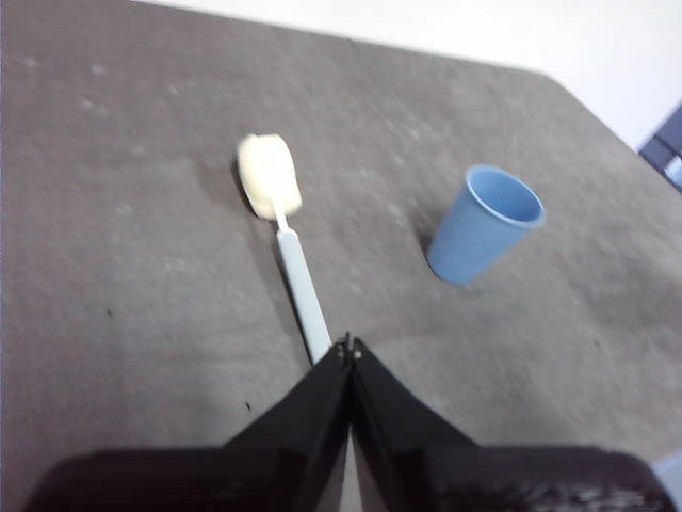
is the grey handle left or right of the cup in this picture?

Left.

Is 10cm of forward travel enough to carry the fingertips beyond the point where they line up with the grey handle?

Nope.

The cup won't move. To reach it, does the grey handle go up or down in the image?

Up.

